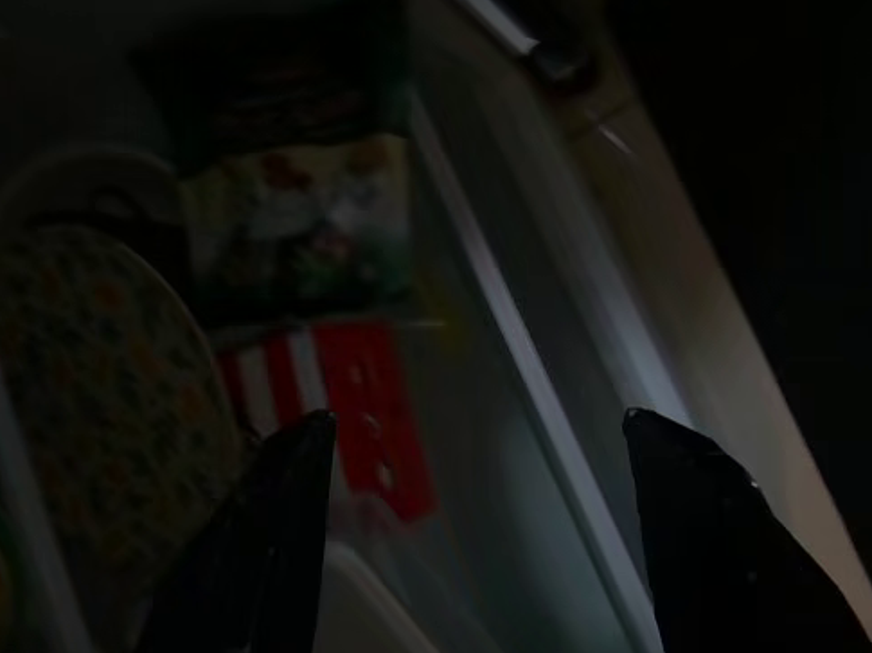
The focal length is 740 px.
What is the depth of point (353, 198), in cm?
36.0
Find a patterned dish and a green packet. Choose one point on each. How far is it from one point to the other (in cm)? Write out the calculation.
Patterned dish: at (106, 362), depth ≈ 31.9 cm
Green packet: at (286, 107), depth ≈ 36.1 cm
Offset in the image plane ≈ 14.3 cm
Depth offset = 36.1 − 31.9 = 4.2 cm
Distance = √(offset in the image plane² + depth offset²) = √(14.3² + 4.2²) = 14.9 cm
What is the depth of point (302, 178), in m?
0.359
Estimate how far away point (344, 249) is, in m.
0.359
